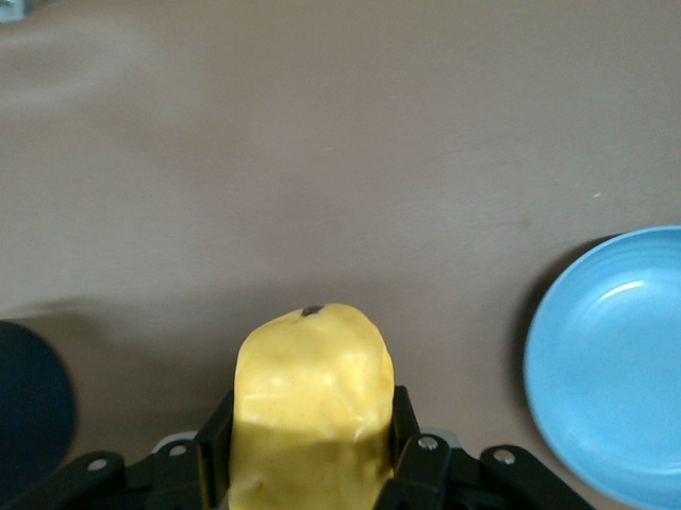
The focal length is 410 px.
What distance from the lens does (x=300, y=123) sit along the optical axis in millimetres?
335

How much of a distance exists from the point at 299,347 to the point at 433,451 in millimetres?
49

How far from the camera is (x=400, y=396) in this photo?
0.146m

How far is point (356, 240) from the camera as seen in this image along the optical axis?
1.078 feet

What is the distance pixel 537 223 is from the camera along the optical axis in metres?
0.314

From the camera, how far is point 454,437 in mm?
288

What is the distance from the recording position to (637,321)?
11.79 inches

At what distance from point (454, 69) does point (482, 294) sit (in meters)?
0.177

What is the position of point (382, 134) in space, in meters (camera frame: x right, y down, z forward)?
(0.031, -0.097, 0.327)

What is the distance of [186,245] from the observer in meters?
0.346

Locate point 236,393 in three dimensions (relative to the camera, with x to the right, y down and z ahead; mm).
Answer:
(-35, 45, 134)

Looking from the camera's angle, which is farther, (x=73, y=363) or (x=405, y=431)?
(x=73, y=363)

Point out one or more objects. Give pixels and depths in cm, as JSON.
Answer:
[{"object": "plate", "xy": [612, 367], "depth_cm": 30.0}, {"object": "potato", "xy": [311, 409], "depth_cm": 12.2}]

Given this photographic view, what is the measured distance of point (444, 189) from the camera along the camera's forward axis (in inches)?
12.65

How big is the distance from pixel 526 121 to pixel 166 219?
30.1cm

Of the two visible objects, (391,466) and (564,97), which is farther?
(564,97)

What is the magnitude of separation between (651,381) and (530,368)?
0.299 feet
